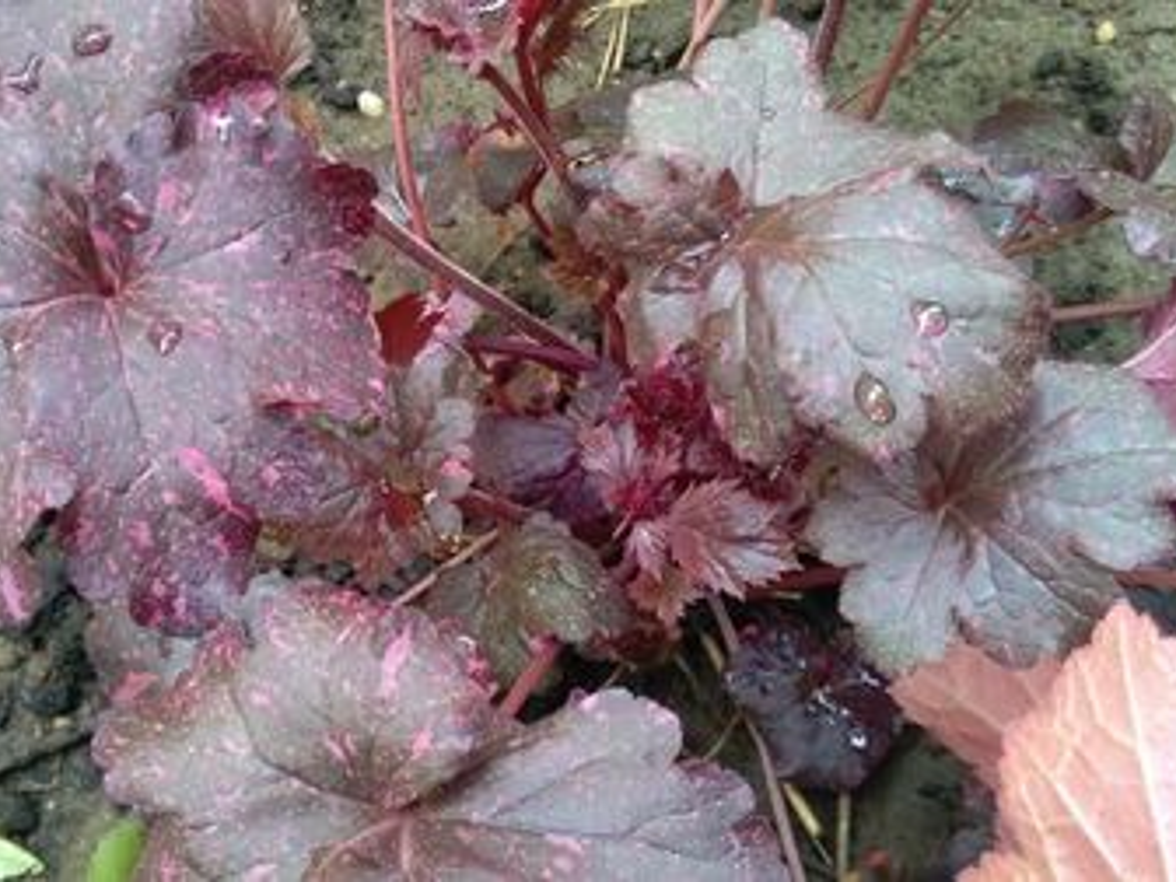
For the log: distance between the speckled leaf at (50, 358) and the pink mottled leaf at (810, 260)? approx. 0.108 m
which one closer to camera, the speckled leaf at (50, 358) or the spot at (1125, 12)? the speckled leaf at (50, 358)
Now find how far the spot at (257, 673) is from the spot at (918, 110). approx. 0.244 m
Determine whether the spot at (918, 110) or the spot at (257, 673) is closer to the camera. the spot at (257, 673)
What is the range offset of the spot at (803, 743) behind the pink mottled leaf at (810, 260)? approx. 0.092 m
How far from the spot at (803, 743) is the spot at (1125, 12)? approx. 0.191 m
